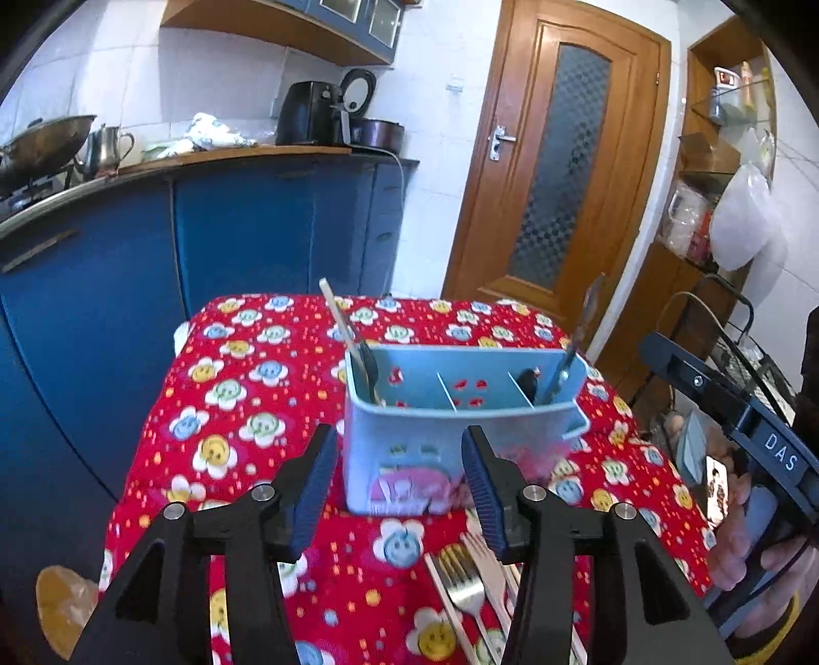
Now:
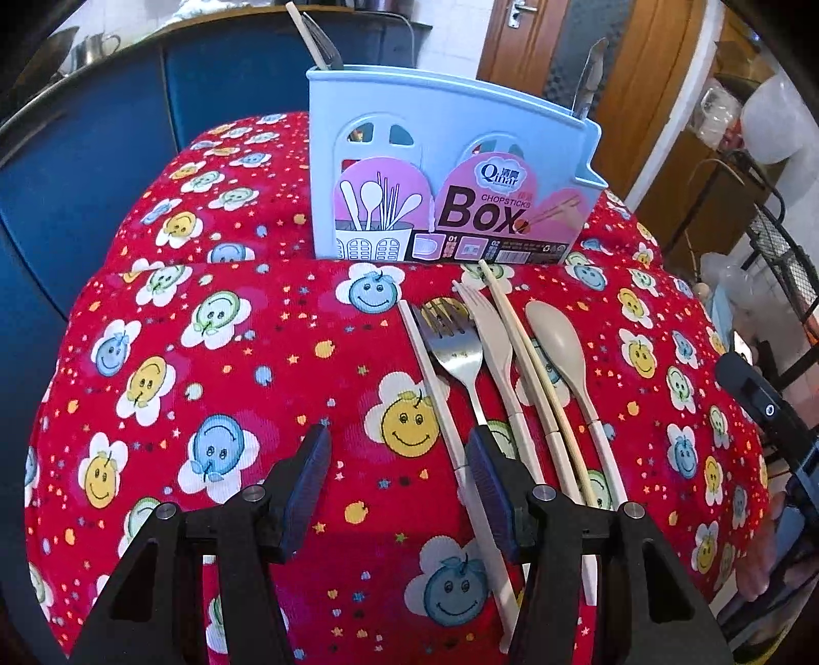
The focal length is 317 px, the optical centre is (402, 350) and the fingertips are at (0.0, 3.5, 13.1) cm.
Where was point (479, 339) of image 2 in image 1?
[481, 579]
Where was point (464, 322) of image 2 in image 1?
[469, 567]
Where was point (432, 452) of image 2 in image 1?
[452, 656]
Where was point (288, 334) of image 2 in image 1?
[342, 587]
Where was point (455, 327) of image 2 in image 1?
[463, 573]
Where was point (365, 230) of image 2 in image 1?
[394, 503]
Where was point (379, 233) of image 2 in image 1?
[404, 502]
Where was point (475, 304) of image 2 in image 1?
[478, 552]
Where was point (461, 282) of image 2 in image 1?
[466, 531]
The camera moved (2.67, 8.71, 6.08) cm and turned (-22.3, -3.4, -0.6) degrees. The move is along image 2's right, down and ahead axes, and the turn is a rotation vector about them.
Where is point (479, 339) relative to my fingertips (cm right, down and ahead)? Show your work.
Match in image 1: (481, 579)
Lens distortion: too large to triangulate
Depth by eye ≈ 14.7 cm
Right of the camera = (x - centre x) * depth / focal length = (479 - 402) * 14.7 / 317 = 3.6 cm
Down from the camera = (y - centre y) * depth / focal length = (339 - 350) * 14.7 / 317 = -0.5 cm
Offset = (right, down, depth) - fingertips = (3.6, -0.5, 14.7) - (0.0, 3.5, 13.1) = (3.6, -4.0, 1.6) cm
Between the fingers? no
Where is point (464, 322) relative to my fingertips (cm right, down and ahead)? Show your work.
Match in image 1: (469, 567)
Lens distortion: too large to triangulate
Depth by eye ≈ 15.3 cm
Right of the camera = (x - centre x) * depth / focal length = (464 - 402) * 15.3 / 317 = 3.0 cm
Down from the camera = (y - centre y) * depth / focal length = (322 - 350) * 15.3 / 317 = -1.4 cm
Offset = (right, down, depth) - fingertips = (3.0, -1.4, 15.3) - (0.0, 3.5, 13.1) = (3.0, -4.9, 2.2) cm
Between the fingers? no
